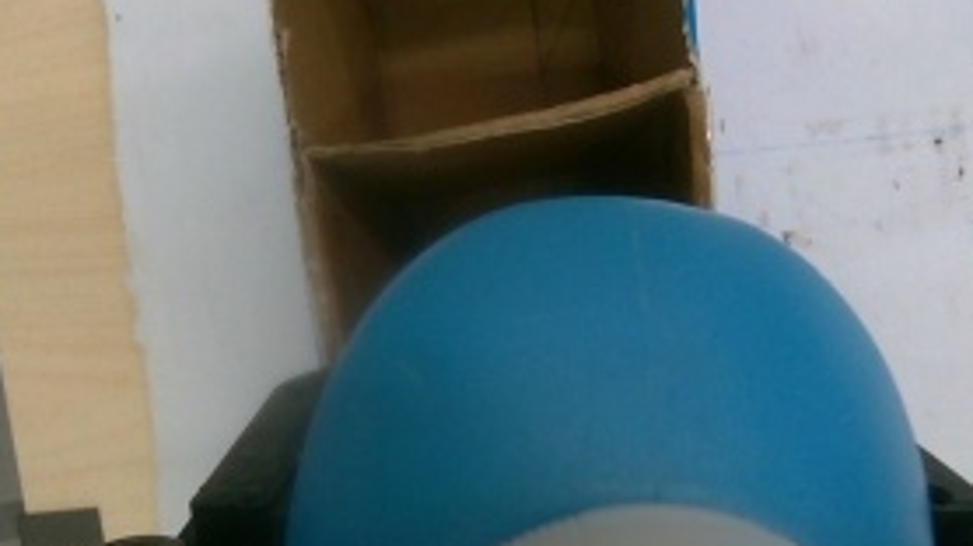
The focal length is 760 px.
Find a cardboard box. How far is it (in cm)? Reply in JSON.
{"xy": [491, 89], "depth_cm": 32.8}
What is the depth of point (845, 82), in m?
0.324
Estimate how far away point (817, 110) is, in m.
0.326
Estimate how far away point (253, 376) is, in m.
0.361
